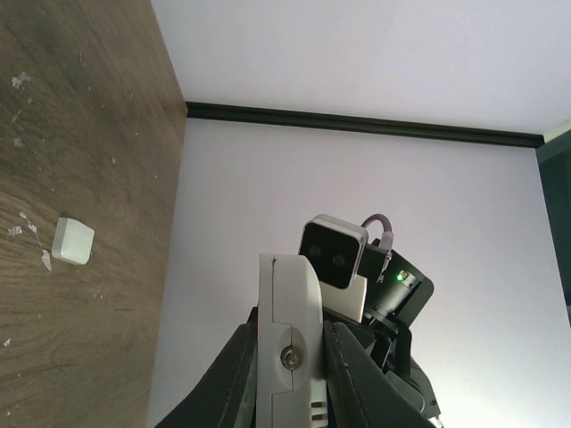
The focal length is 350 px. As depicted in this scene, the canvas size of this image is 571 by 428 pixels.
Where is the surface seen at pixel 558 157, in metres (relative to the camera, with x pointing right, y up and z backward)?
(1.870, 0.416, -2.402)

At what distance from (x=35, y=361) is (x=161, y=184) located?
15.42 inches

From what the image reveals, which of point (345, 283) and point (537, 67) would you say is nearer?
point (345, 283)

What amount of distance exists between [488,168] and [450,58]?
0.368m

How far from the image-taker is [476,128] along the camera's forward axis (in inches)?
36.17

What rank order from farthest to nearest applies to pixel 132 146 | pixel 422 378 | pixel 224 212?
pixel 224 212 > pixel 132 146 > pixel 422 378

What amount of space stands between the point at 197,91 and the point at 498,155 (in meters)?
0.791

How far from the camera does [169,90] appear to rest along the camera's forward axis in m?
0.660

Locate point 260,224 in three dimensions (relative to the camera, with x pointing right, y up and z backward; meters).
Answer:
(-0.067, -0.016, -0.808)

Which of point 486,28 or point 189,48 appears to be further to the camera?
point 189,48

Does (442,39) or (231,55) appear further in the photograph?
(231,55)

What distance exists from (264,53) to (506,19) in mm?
424

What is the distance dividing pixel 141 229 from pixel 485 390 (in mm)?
783

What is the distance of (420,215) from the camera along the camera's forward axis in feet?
2.814

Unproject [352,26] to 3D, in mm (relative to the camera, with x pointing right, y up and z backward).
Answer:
(111, 333, -606)

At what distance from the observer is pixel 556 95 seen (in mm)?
775

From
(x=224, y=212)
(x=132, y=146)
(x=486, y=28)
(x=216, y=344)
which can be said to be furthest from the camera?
(x=224, y=212)

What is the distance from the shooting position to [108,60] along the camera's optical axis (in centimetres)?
39.8

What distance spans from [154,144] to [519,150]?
927 mm

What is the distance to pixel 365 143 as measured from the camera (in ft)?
2.950

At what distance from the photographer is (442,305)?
0.800 m

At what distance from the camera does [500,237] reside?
863 mm

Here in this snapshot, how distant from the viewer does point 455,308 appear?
80.2 cm
